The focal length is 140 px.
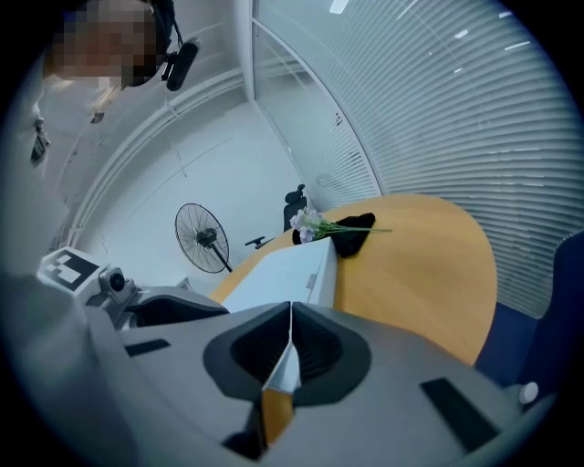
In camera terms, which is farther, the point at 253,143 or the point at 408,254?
the point at 253,143

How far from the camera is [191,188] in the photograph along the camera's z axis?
1585 mm

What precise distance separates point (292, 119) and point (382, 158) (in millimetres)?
936

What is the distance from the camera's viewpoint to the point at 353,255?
1.044 ft

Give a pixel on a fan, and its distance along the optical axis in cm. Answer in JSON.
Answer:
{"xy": [202, 237], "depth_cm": 124.3}

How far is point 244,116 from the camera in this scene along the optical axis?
5.104 ft

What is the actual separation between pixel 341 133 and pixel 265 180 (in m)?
1.25

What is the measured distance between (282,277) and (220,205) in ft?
5.84

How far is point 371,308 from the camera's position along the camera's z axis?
0.17 m

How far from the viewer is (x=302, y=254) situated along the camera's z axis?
33.5 centimetres

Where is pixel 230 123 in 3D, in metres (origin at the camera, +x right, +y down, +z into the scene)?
(-0.927, -1.582, 1.549)

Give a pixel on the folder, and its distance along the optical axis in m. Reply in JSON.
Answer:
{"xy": [284, 268], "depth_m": 0.310}

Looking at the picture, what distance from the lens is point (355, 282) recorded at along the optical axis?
0.24m

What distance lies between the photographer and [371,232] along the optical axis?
14.57 inches

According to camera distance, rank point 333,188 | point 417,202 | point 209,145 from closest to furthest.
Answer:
1. point 417,202
2. point 333,188
3. point 209,145

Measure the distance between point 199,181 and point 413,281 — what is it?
7.279 ft

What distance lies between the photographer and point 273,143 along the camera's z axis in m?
1.65

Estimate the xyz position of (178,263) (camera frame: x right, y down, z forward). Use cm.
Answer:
(-173.8, 44.1, 166.0)
